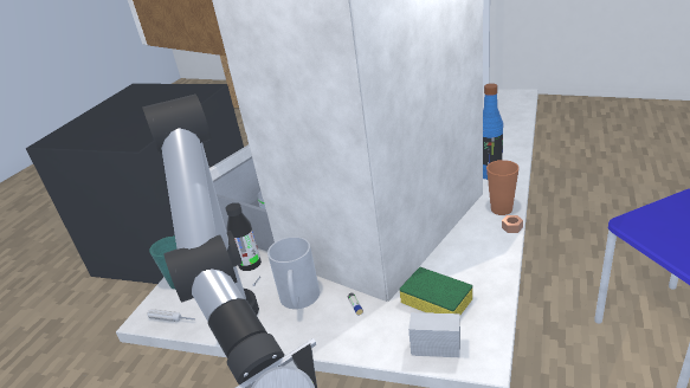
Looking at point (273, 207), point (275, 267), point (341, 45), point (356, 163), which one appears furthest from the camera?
point (273, 207)

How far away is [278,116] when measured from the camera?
95.7 cm

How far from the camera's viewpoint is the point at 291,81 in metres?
0.896

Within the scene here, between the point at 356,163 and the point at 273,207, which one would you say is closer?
the point at 356,163

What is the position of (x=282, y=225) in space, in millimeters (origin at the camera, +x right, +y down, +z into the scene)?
(-124, 63, 1113)

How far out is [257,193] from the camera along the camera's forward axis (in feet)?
4.598

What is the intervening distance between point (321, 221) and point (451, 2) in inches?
17.81

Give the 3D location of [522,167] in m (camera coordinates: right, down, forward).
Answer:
(0.449, -0.067, 1.384)

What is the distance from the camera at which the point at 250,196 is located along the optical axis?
1.384 metres

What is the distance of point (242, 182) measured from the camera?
1.352 metres

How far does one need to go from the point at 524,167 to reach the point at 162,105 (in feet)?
3.110

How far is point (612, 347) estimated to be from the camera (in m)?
1.938

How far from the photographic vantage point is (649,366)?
1.844 m

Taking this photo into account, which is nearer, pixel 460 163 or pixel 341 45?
pixel 341 45

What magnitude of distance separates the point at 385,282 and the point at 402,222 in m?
0.113

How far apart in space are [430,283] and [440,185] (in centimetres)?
21.0

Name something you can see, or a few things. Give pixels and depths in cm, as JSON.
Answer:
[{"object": "block", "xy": [434, 335], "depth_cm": 87.8}, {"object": "screwdriver", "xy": [166, 315], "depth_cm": 106.8}, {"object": "bottle", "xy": [243, 237], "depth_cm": 113.2}]

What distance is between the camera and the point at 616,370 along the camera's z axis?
184.9cm
